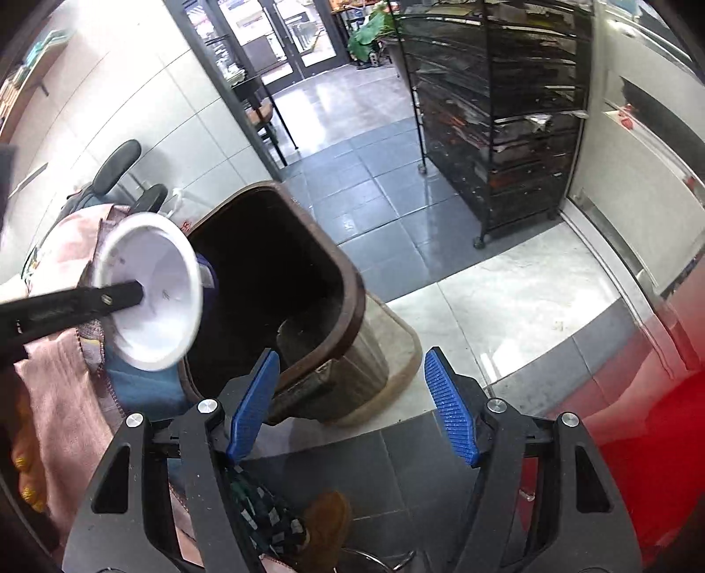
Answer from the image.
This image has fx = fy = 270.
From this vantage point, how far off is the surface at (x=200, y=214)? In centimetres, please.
About 116.0 cm.

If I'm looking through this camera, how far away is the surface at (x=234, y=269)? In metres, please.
About 0.432 m.

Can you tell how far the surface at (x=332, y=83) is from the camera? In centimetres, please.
About 262.7 cm.

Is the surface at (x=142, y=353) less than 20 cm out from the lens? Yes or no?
Yes.

